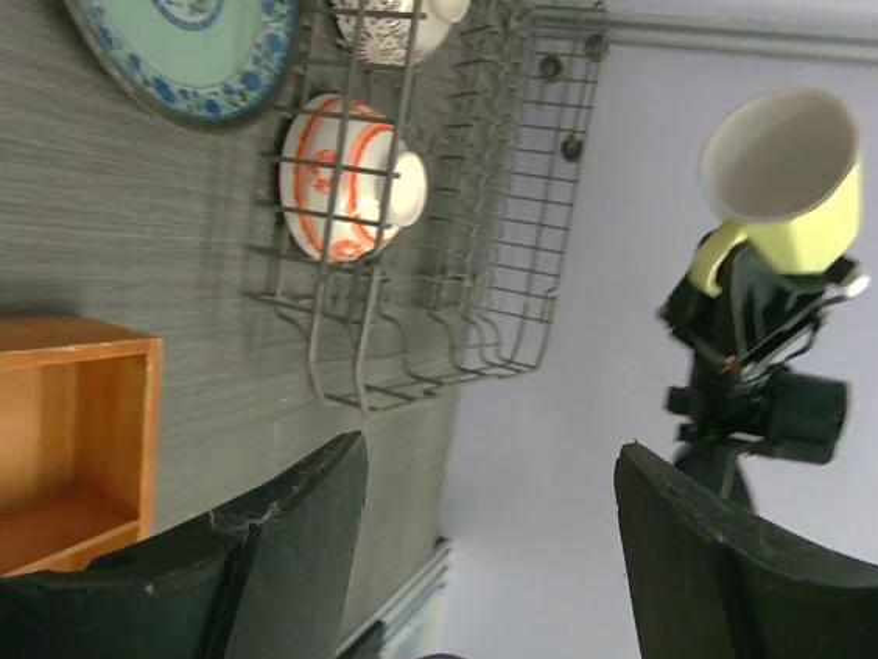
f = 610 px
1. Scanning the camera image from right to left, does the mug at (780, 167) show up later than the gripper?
no
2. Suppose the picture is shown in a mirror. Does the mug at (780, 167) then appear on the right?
no
